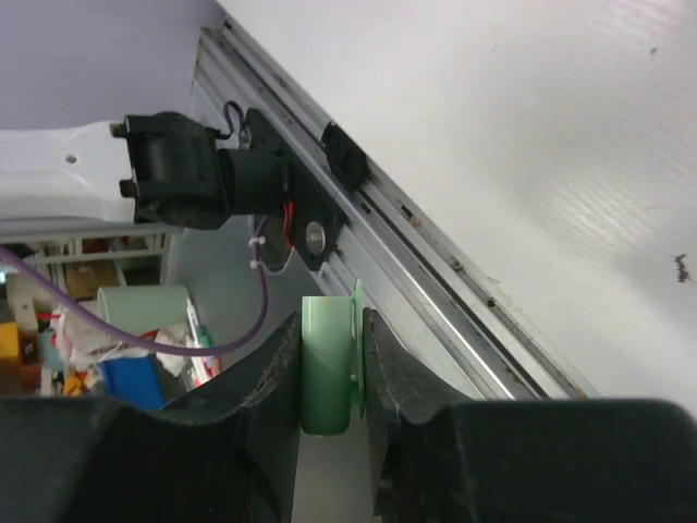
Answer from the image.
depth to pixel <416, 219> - 0.300 meters
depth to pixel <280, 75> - 0.432 meters
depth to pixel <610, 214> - 0.196 meters
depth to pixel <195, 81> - 0.601 meters
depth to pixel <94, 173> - 0.302 meters
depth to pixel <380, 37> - 0.308 meters
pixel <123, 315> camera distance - 0.638 meters
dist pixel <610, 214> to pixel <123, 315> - 0.645 meters
